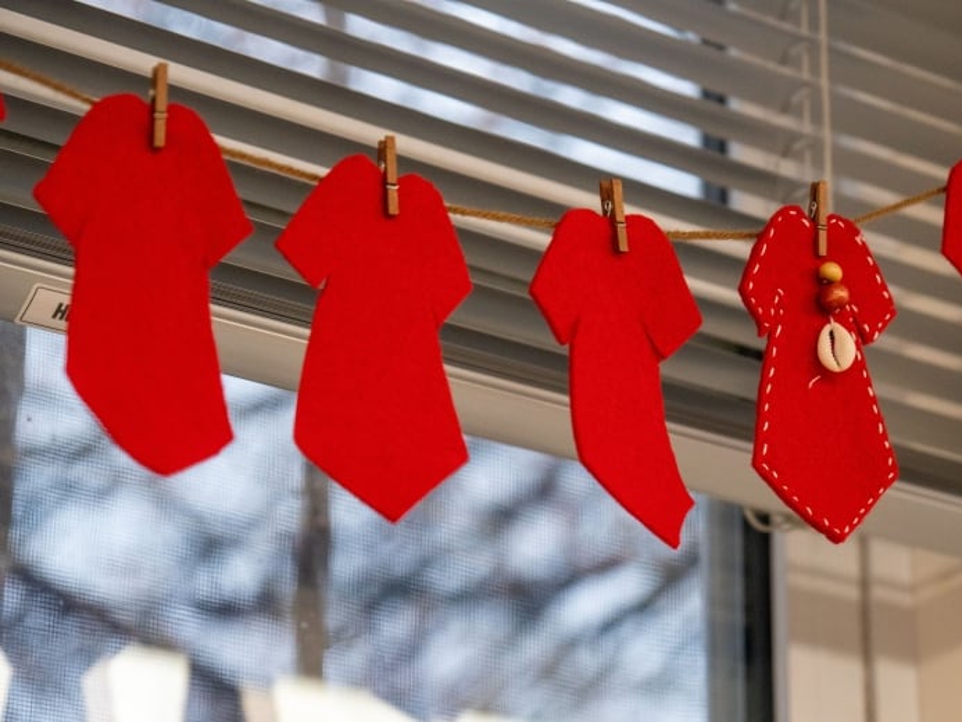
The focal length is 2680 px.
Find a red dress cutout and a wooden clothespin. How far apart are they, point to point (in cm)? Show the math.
Red dress cutout: pixel (145, 275), depth ≈ 102.1 cm
Wooden clothespin: pixel (158, 104), depth ≈ 104.4 cm
Difference in the image plane ≈ 6.7 cm
Depth difference = 104.4 − 102.1 = 2.3 cm
Straight-line distance = √(difference in the image plane² + depth difference²) = √(6.7² + 2.3²) = 7.1 cm
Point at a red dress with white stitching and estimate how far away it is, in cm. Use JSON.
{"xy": [807, 395], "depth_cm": 110.3}
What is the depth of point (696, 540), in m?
1.46
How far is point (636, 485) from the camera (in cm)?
105.7
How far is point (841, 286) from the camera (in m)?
1.12
